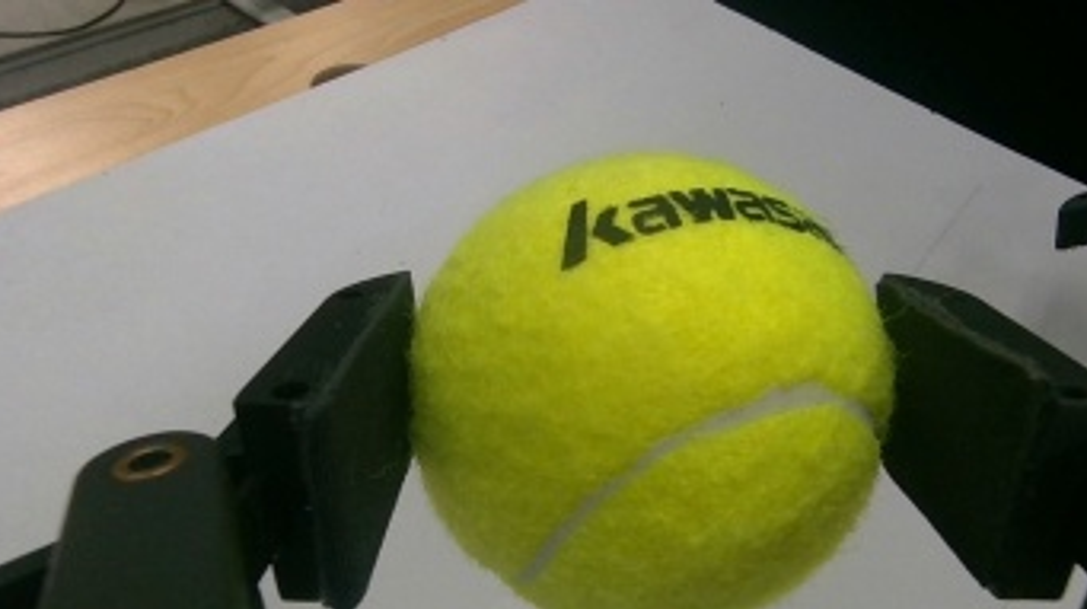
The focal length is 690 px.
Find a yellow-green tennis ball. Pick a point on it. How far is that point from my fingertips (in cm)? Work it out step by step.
Where the fingertips would meet: at (629, 352), depth ≈ 10.8 cm
Yellow-green tennis ball: at (651, 374), depth ≈ 6.5 cm
Ahead = object depth − fingertip depth = 6.5 − 10.8 = -4.3 cm
Right of the fingertips ≈ 0.0 cm
Down from the fingertips ≈ 0.4 cm
Distance = √(ahead² + right² + down²) = √((-4.3)² + 0.0² + 0.4²) = 4.3 cm
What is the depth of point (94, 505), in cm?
6.4
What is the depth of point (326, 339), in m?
0.08
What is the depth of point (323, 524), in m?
0.07
